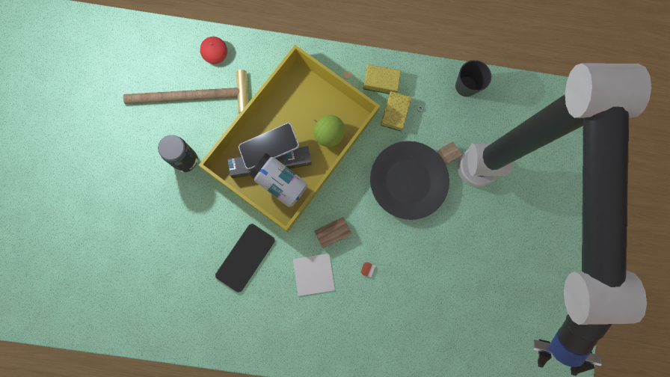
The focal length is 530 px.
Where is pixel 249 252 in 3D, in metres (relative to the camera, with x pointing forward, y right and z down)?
(1.293, -0.209, 0.156)

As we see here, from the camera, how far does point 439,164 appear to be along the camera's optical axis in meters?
1.339

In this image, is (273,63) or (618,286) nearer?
(618,286)

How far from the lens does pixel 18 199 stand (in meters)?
1.294

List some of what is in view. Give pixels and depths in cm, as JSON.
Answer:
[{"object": "sponge", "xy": [395, 111], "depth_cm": 134.3}, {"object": "block", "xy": [449, 152], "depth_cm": 132.2}, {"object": "tile", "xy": [313, 274], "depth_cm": 129.7}]

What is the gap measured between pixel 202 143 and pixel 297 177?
282mm

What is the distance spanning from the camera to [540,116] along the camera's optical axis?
92.0 cm

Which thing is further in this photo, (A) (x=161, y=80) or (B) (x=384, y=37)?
(B) (x=384, y=37)

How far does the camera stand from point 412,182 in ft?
4.407

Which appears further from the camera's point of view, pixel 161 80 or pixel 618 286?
pixel 161 80

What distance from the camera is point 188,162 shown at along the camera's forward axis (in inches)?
49.36

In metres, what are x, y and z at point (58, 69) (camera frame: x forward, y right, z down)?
(1.349, -0.704, -0.304)

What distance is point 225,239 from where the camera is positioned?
1303 mm

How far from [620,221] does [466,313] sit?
2.009 feet

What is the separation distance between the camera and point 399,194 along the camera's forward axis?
4.386 feet

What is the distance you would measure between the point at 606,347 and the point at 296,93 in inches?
61.37

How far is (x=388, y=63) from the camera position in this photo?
1394 millimetres

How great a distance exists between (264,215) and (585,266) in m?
0.763
